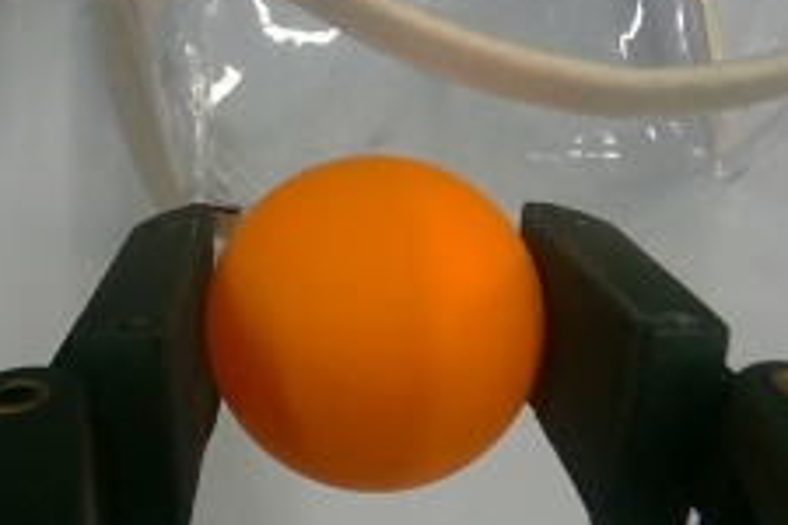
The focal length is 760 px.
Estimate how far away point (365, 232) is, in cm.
9.2
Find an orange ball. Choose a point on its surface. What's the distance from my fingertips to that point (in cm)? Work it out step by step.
Where the fingertips would meet: pixel (374, 327), depth ≈ 11.2 cm
Orange ball: pixel (372, 299), depth ≈ 8.8 cm
Forward = object depth - fingertip depth = 8.8 - 11.2 = -2.4 cm
Right of the fingertips ≈ -0.2 cm
Down from the fingertips ≈ -0.5 cm
Distance = √(forward² + right² + down²) = √((-2.4)² + (-0.2)² + (-0.5)²) = 2.5 cm
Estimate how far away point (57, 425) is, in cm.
6.9
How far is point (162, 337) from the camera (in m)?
0.08
